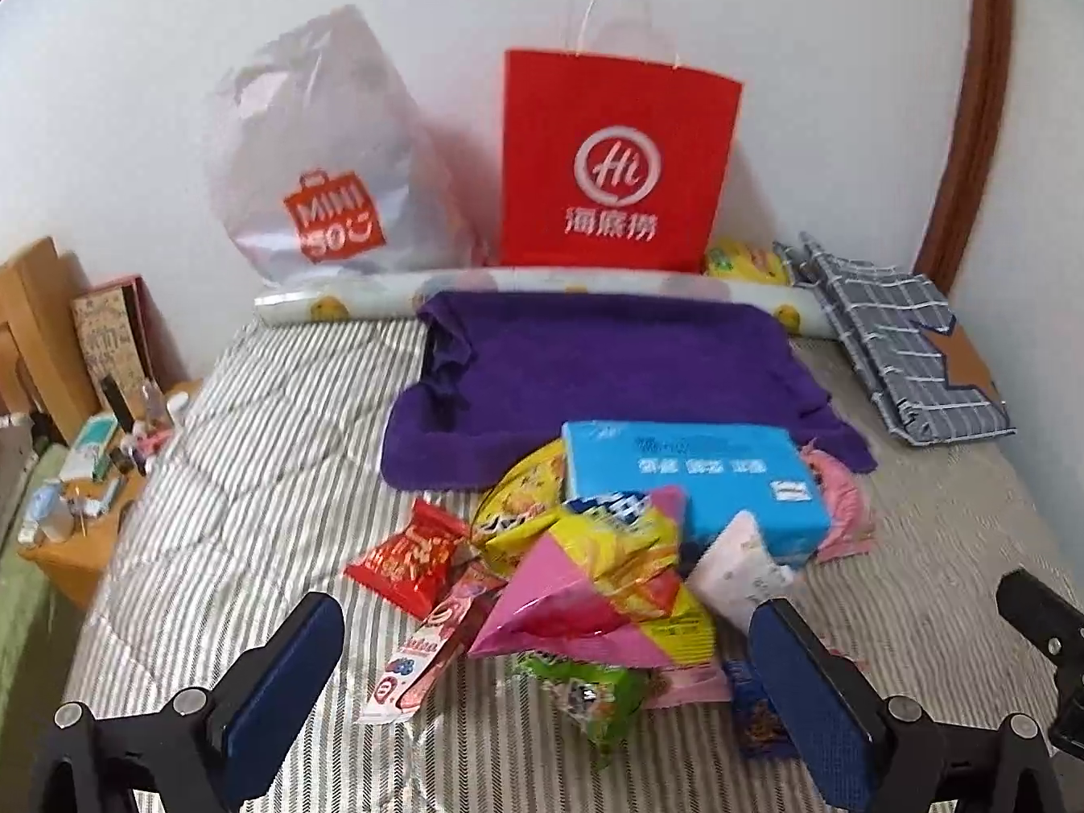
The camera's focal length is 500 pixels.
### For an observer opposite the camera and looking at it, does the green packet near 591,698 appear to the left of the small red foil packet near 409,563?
Yes.

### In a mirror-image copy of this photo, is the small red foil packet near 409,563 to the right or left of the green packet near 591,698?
Right.

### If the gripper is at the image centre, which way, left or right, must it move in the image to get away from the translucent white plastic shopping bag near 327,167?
Right.

